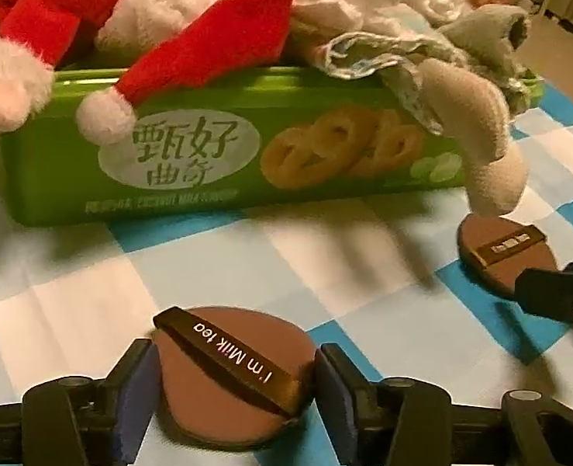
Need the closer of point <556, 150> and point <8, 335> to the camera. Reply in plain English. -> Going with point <8, 335>.
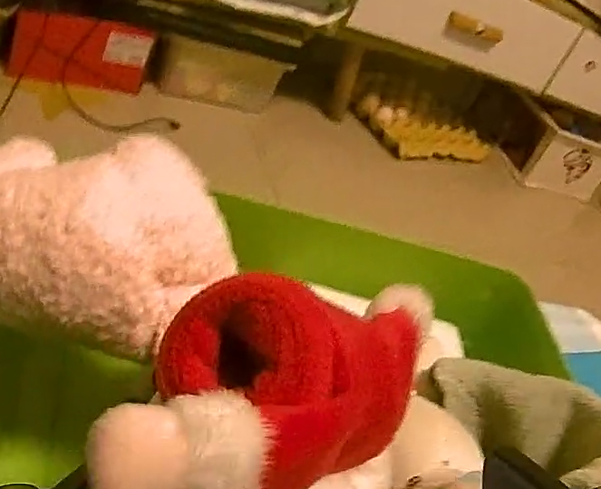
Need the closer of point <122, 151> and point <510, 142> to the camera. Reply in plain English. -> Going with point <122, 151>.
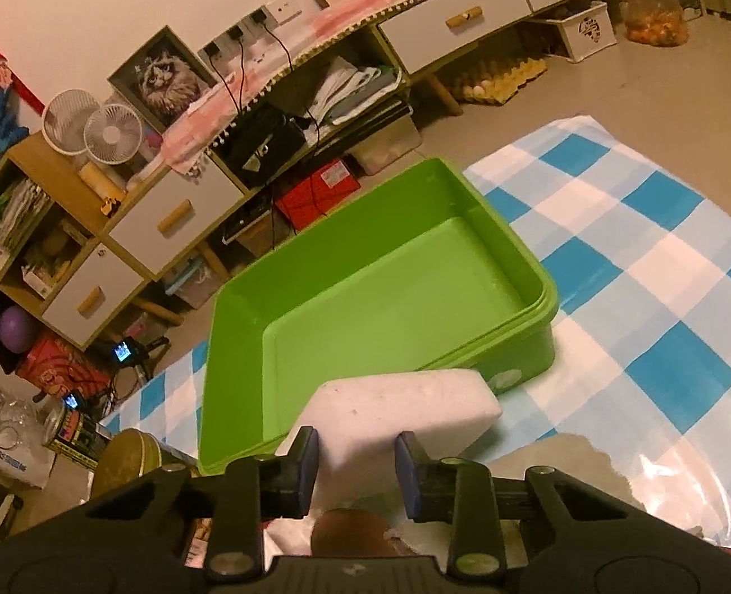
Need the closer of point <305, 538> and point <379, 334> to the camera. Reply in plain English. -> Going with point <305, 538>.
